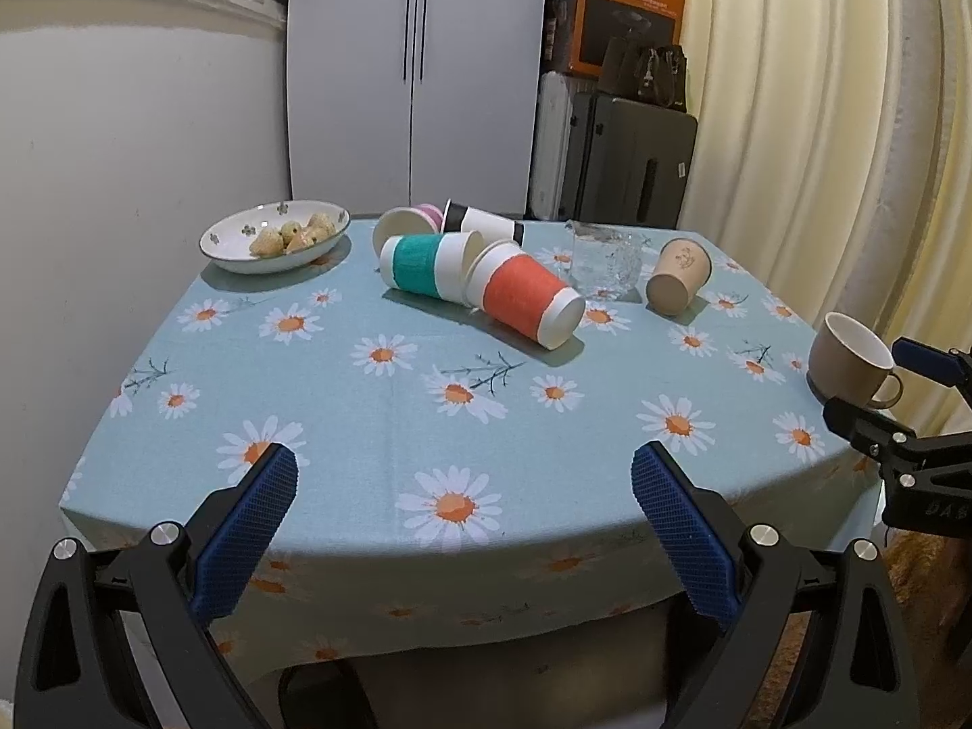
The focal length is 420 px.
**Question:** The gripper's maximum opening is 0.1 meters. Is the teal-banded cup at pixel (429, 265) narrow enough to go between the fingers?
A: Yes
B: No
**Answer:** A

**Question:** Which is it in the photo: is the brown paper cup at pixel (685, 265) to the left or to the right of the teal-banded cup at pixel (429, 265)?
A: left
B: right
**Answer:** B

